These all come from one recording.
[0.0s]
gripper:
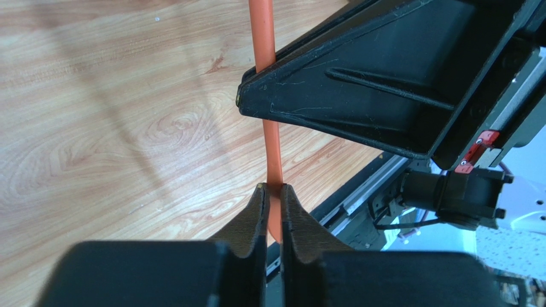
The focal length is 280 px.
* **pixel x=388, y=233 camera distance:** 48 cm.
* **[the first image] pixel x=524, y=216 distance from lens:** 33 cm.
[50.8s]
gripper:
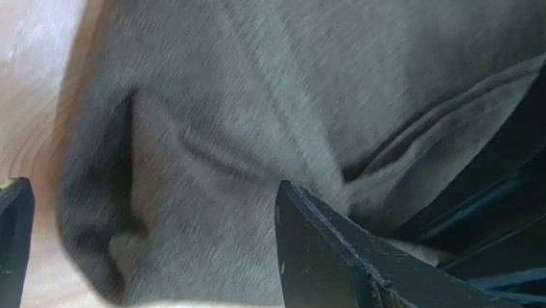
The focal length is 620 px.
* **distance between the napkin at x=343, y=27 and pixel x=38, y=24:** 11 cm.
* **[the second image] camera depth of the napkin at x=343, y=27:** 23 cm.
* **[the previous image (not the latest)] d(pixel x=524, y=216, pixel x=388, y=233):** 19 cm.
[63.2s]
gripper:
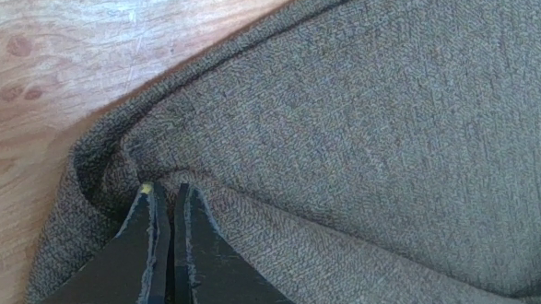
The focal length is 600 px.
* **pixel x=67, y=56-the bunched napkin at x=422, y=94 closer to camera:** Pixel x=67, y=56.
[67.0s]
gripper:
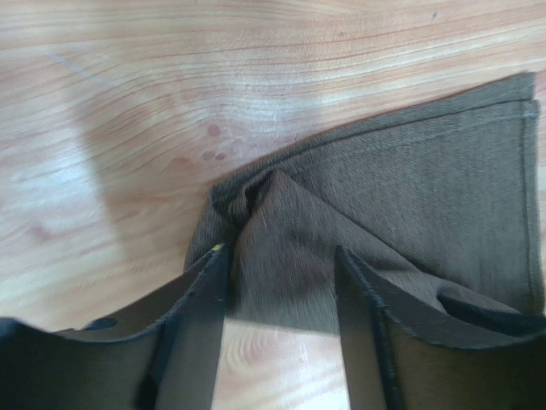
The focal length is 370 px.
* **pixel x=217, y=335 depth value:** 12 cm.
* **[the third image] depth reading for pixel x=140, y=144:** 15 cm.
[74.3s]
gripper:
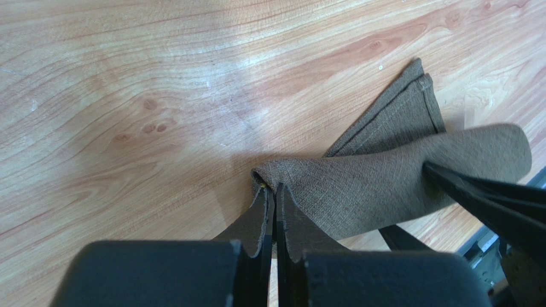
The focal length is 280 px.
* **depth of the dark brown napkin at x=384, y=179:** 18 cm.
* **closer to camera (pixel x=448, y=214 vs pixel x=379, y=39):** Pixel x=379, y=39.
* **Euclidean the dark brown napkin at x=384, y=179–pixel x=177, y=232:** 13 cm.
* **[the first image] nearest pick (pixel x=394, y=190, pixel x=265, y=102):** Pixel x=265, y=102.
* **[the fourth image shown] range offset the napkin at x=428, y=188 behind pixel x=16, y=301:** 6 cm.
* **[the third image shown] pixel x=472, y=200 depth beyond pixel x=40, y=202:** 9 cm.
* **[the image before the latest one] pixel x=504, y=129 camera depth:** 21 cm.
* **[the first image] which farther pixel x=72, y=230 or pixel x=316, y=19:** Pixel x=316, y=19.
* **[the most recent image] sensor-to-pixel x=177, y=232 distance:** 14 cm.
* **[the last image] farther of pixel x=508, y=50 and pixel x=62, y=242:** Pixel x=508, y=50.
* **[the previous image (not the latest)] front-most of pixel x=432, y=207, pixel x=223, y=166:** Pixel x=223, y=166.
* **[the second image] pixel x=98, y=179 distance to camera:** 18 cm.
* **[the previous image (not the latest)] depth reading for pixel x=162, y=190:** 16 cm.
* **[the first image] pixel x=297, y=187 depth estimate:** 34 cm.
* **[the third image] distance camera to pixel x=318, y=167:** 18 cm.
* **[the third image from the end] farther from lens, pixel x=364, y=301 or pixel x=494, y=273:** Pixel x=494, y=273.
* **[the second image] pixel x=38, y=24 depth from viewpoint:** 16 cm.
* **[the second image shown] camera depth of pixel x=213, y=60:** 19 cm.
